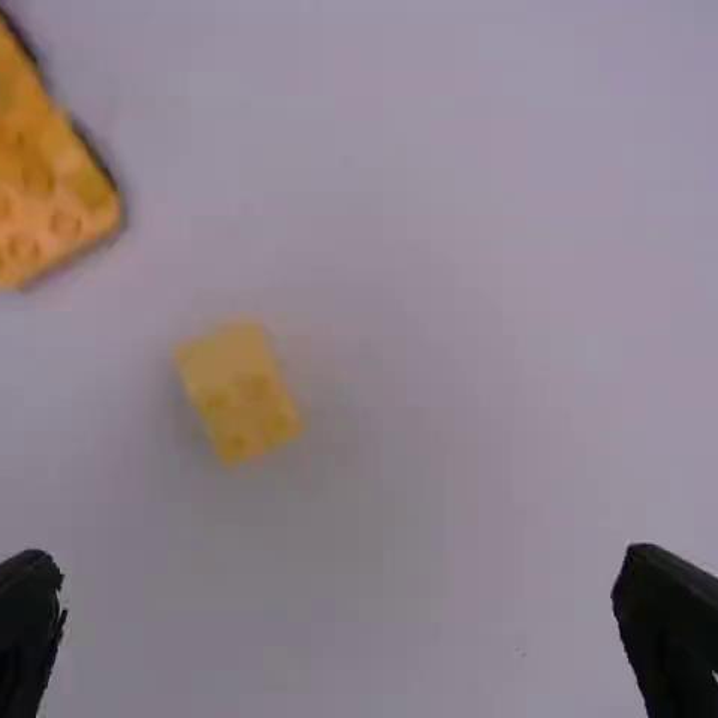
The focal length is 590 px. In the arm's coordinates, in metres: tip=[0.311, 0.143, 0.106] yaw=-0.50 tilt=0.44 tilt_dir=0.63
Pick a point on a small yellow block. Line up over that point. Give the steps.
Small yellow block: pixel (226, 367)
Going straight down, the gripper lands at: (274, 444)
Gap right in the picture ≈ -0.017 m
Gap up in the picture ≈ 0.028 m
Picture right, in the arm's axes = (cos(yaw), sin(yaw)) = (cos(-0.50), sin(-0.50)) = (0.878, -0.479)
Picture up, in the arm's axes = (-sin(yaw), cos(yaw)) = (0.479, 0.878)
Move = gap right × picture right + gap up × picture up = -0.017 × (0.878, -0.479) + 0.028 × (0.479, 0.878) = (-0.002, 0.033) m
New position = tip + move = (0.311, 0.143) + (-0.002, 0.033) = (0.309, 0.176) m
Length of the move = √((-0.002)² + 0.033²) = 0.033 m
Lined up to begin with (within 0.02 m)? 0.033 ≥ 0.02, so no
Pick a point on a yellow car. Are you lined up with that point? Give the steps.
Yellow car: pixel (11, 195)
Going straight down, the gripper lands at: (274, 444)
Gap right in the picture ≈ -0.085 m
Gap up in the picture ≈ 0.086 m
Picture right, in the arm's axes = (cos(yaw), sin(yaw)) = (cos(-0.50), sin(-0.50)) = (0.878, -0.479)
Picture up, in the arm's axes = (-sin(yaw), cos(yaw)) = (0.479, 0.878)
Move = gap right × picture right + gap up × picture up = -0.085 × (0.878, -0.479) + 0.086 × (0.479, 0.878) = (-0.033, 0.116) m
New position = tip + move = (0.311, 0.143) + (-0.033, 0.116) = (0.278, 0.259) m
Length of the move = √((-0.033)² + 0.116²) = 0.121 m
Lined up (within 0.02 m)? 0.121 ≥ 0.02, so no
